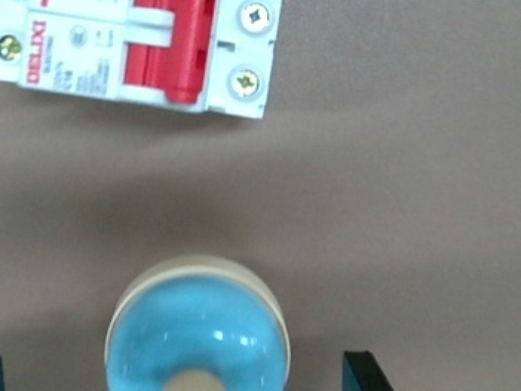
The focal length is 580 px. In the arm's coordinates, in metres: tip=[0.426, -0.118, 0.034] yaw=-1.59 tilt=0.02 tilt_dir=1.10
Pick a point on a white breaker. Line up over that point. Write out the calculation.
White breaker: at (97, 18)
Going straight down, the gripper lands at: (175, 352)
Gap right in the picture ≈ -0.014 m
Gap up in the picture ≈ 0.094 m
Picture right, in the arm's axes = (cos(yaw), sin(yaw)) = (cos(-1.59), sin(-1.59)) = (-0.019, -1.000)
Picture up, in the arm's axes = (-sin(yaw), cos(yaw)) = (1.000, -0.019)
Move = gap right * picture right + gap up * picture up = -0.014 * (-0.019, -1.000) + 0.094 * (1.000, -0.019) = (0.094, 0.012) m
New position = tip + move = (0.426, -0.118) + (0.094, 0.012) = (0.520, -0.106) m
Length of the move = sqrt(0.094^2 + 0.012^2) = 0.095 m
Lined up already (within 0.02 m)? 0.095 >= 0.02, so no
